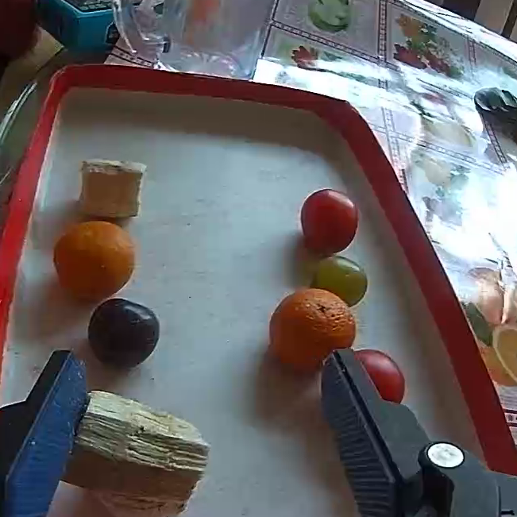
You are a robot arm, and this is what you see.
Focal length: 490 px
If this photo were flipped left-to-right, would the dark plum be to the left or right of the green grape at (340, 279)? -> right
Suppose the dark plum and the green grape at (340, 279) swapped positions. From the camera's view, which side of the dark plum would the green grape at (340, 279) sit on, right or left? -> left
